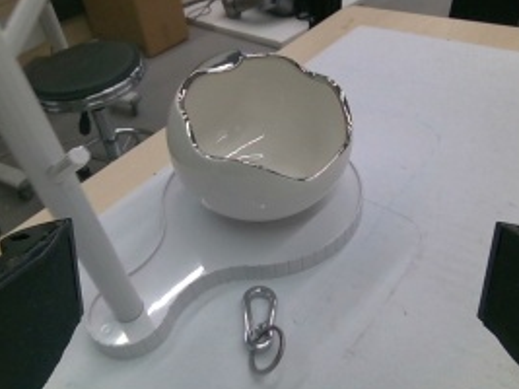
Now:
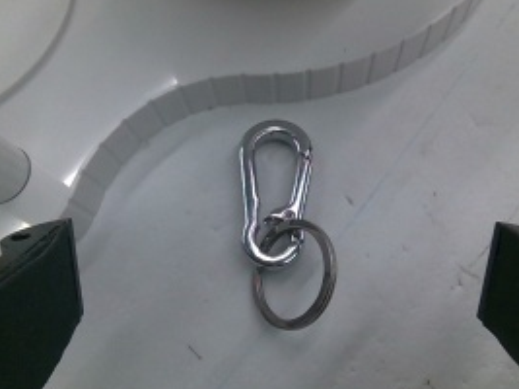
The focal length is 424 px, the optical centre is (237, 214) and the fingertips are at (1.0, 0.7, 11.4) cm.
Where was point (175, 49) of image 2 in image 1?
[212, 253]
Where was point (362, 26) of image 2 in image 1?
[297, 245]
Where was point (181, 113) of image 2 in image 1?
[215, 283]
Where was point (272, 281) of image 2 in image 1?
[258, 357]
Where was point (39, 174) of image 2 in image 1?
[146, 309]
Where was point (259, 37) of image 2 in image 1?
[251, 250]
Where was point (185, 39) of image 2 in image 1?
[217, 250]
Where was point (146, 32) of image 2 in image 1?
[199, 246]
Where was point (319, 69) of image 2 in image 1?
[279, 263]
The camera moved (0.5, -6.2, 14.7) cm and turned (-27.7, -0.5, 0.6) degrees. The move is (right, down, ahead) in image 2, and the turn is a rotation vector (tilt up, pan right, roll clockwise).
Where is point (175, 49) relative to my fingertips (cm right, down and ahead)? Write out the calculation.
Match in image 1: (212, 253)
Lens distortion: small
Without the rotation = (212, 253) rotated by (27.7, 0.5, -0.6) degrees = (213, 39)
Shift in x = 213 − 175 = 38 px
Pixels from centre = 213 − 237 = -24 px
Depth = (focal length × move right − pixels from centre × move ahead) / shift = (424 × 0.5 − (-24) × 14.7) / 38 = (212 − (-352.8)) / 38 = 564.8 / 38 = 14.9 cm
Right of the camera = (x − centre x) × depth / focal length = (175 − 237) × 14.9 / 424 = -2.2 cm
Down from the camera = (y − centre y) × depth / focal length = (49 − 214) × 14.9 / 424 = -5.8 cm
Offset = (right, down, depth) − fingertips = (-2.2, -5.8, 14.9) − (1.0, 0.7, 11.4) = (-3.2, -6.5, 3.5) cm
If I closed now, would that point be between the fingertips? no
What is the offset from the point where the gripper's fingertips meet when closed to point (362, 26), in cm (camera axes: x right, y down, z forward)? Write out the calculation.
Match in image 1: (297, 245)
Lens distortion: small
Without the rotation = (297, 245) rotated by (27.7, 0.5, -0.6) degrees = (306, 29)
Shift in x = 306 − 362 = -56 px
Pixels from centre = 306 − 237 = 69 px
Depth = (focal length × move right − pixels from centre × move ahead) / shift = (424 × 0.5 − 69 × 14.7) / (-56) = (212 − 1014.3) / (-56) = -802.3 / (-56) = 14.3 cm
Right of the camera = (x − centre x) × depth / focal length = (362 − 237) × 14.3 / 424 = 4.2 cm
Down from the camera = (y − centre y) × depth / focal length = (26 − 214) × 14.3 / 424 = -6.3 cm
Offset = (right, down, depth) − fingertips = (4.2, -6.3, 14.3) − (1.0, 0.7, 11.4) = (3.2, -7.0, 2.9) cm
If I closed now, would that point be between the fingertips? no
